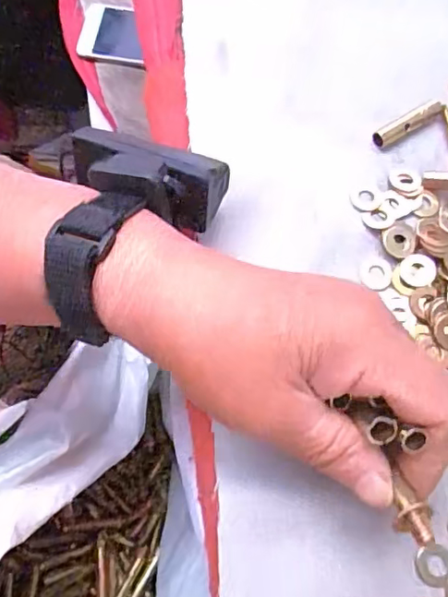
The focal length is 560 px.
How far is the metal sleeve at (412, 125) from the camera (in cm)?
30.5
